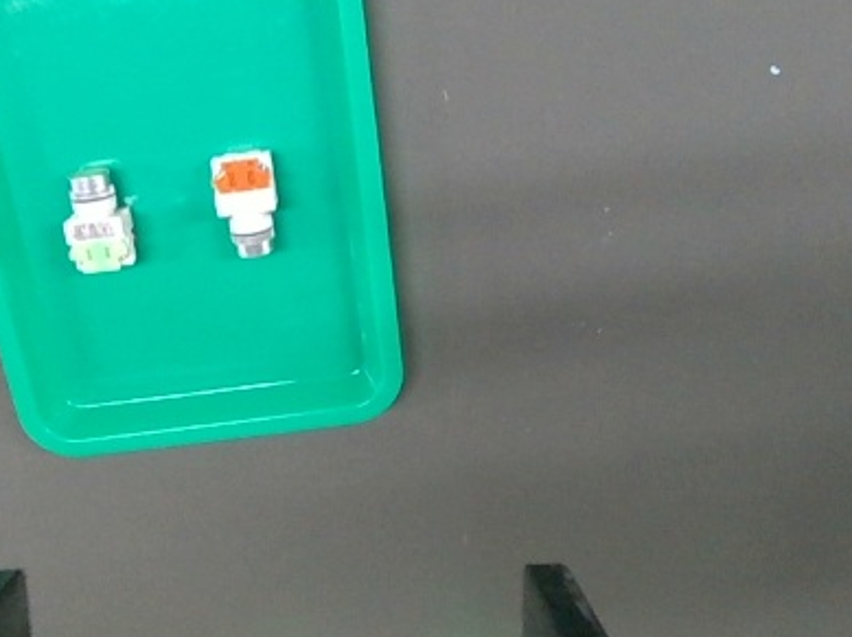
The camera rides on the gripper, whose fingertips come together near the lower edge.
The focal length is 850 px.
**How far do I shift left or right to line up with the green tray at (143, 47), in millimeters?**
Left: 108 millimeters

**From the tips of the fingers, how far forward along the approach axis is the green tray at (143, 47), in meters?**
About 0.378 meters

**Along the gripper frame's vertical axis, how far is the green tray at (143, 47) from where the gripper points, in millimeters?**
Up: 188 millimeters

